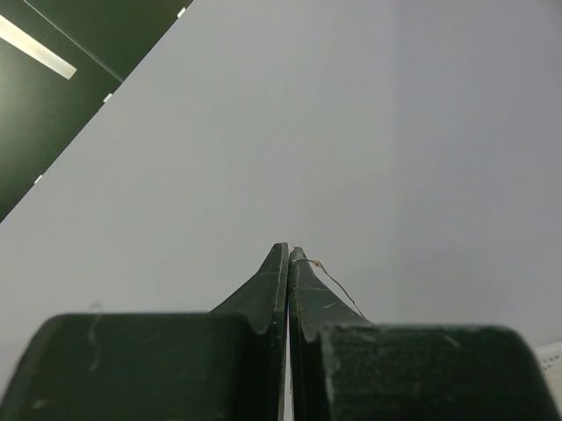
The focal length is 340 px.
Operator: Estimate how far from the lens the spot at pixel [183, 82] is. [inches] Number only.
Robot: 21
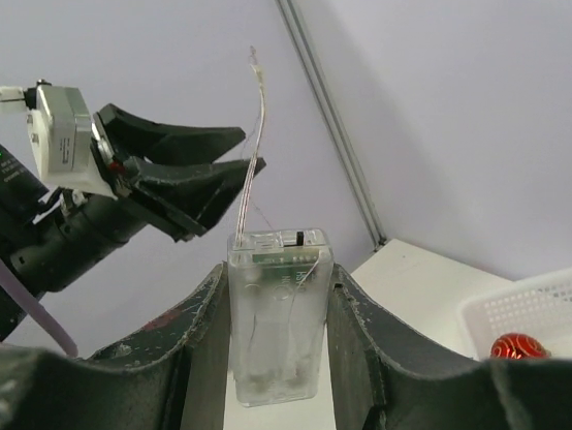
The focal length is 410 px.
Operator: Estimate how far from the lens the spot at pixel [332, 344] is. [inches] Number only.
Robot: 5
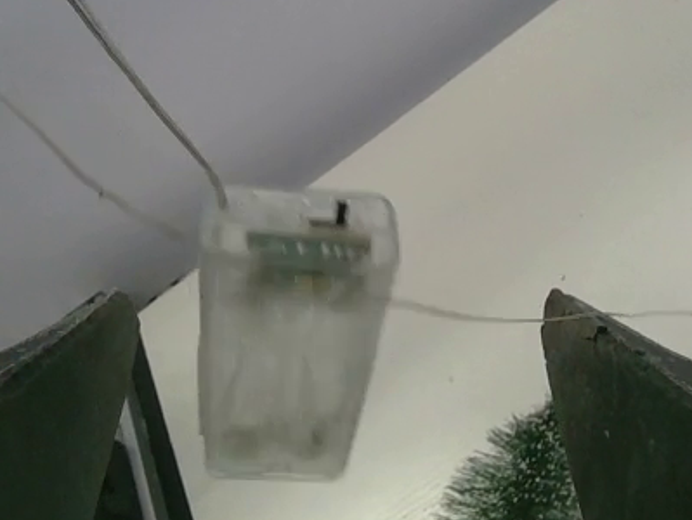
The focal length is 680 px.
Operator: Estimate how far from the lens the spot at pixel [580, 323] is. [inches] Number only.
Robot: 5
